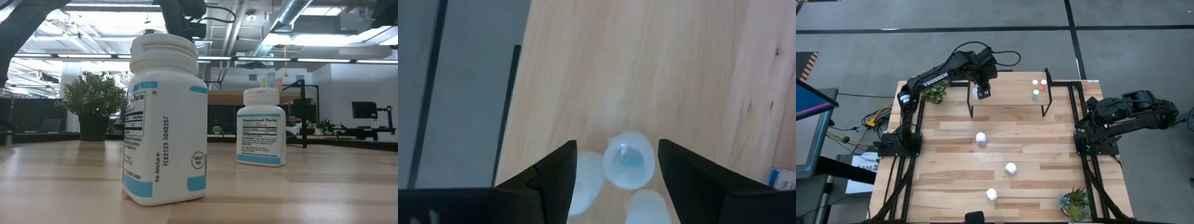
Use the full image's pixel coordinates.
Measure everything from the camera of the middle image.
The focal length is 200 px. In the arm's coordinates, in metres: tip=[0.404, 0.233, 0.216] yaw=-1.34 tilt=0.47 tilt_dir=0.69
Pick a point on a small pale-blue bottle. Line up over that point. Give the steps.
Small pale-blue bottle: pixel (629, 160)
Spot straight below the gripper: (620, 147)
Offset right in the image: about 0.005 m
Offset up in the image: about -0.008 m
Image right, in the arm's axes = (cos(yaw), sin(yaw)) = (cos(-1.34), sin(-1.34)) = (0.229, -0.973)
Image up, in the arm's axes = (-sin(yaw), cos(yaw)) = (0.973, 0.229)
Move = offset right * image right + offset up * image up = 0.005 * (0.229, -0.973) + (-0.008) * (0.973, 0.229) = (-0.007, -0.007) m
Target = tip + move = (0.404, 0.233) + (-0.007, -0.007) = (0.397, 0.226) m
Length of the move = sqrt((-0.007)^2 + (-0.007)^2) = 0.010 m
Lined up before moving (within 0.02 m)? 0.010 < 0.02, so yes
